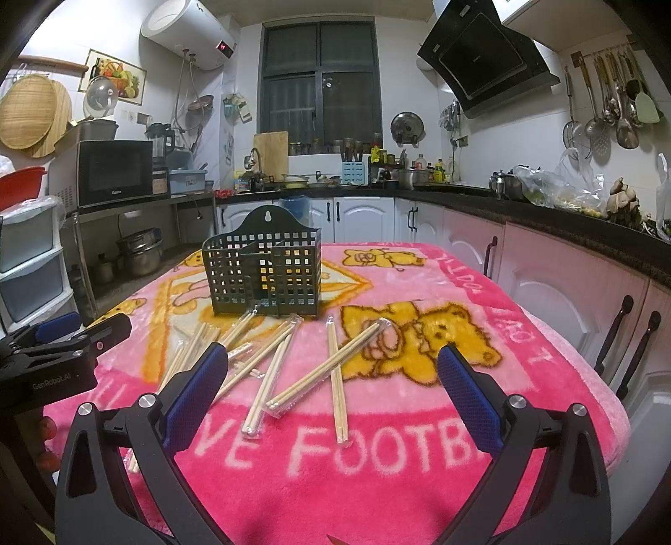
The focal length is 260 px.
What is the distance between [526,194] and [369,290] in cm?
49.2

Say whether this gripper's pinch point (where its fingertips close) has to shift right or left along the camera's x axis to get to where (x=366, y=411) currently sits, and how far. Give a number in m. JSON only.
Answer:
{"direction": "right", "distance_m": 0.029}

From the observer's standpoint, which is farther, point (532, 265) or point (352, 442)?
point (532, 265)

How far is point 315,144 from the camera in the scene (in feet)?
6.877

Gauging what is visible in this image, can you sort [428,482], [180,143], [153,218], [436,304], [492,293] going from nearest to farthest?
[428,482] < [436,304] < [492,293] < [153,218] < [180,143]

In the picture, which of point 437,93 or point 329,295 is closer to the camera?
point 329,295

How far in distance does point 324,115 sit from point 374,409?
8.079 ft

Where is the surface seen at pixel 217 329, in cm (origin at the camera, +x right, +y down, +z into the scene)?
(-16.6, 7.8, 33.9)

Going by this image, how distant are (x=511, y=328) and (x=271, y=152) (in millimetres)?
2228

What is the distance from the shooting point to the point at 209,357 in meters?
0.092

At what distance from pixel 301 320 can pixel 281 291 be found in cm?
5.2

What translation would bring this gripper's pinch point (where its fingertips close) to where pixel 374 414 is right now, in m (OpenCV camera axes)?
(0.035, 0.086, 0.073)

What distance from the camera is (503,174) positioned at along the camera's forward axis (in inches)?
37.63

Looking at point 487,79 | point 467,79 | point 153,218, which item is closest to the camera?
point 487,79

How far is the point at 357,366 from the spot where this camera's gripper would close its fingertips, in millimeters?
158

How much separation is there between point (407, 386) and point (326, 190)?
1.573 meters

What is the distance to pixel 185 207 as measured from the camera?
5.445 ft

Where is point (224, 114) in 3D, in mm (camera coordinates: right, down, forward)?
(-943, -1398, 1778)

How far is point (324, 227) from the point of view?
1.730 meters

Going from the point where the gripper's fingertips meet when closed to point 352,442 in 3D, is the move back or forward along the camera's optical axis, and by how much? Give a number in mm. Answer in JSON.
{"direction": "forward", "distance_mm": 45}

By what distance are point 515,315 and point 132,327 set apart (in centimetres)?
63.7

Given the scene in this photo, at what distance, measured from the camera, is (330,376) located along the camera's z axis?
255 mm

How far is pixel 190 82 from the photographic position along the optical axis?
1453 mm

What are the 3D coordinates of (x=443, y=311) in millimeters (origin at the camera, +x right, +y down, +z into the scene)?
(171, 56, 371)

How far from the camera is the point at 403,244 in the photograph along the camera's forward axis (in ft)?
2.646

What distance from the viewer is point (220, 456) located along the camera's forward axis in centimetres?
15.3
